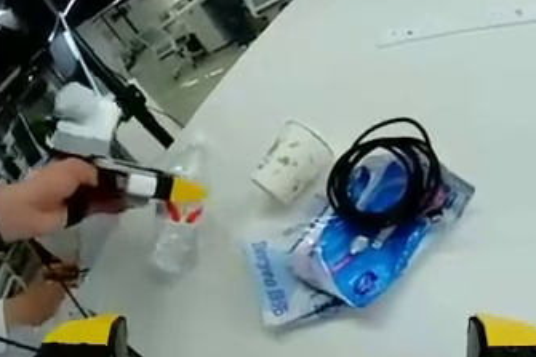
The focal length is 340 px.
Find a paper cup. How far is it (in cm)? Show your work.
Location: (298, 156)
Edge pixels: (272, 196), (315, 132)
Size in the image = √((315 − 272)² + (196 − 132)²) = 77 px
True size ≈ 8.3 cm
Distance = focal length × true size / size in the image = 340 × 8.3 / 77 = 36.6 cm
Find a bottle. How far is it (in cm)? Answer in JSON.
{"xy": [170, 255], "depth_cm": 42.2}
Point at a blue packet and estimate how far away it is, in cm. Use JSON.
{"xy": [352, 266], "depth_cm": 26.4}
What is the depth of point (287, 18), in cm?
98.3
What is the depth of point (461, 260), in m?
0.24
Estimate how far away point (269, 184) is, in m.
0.36
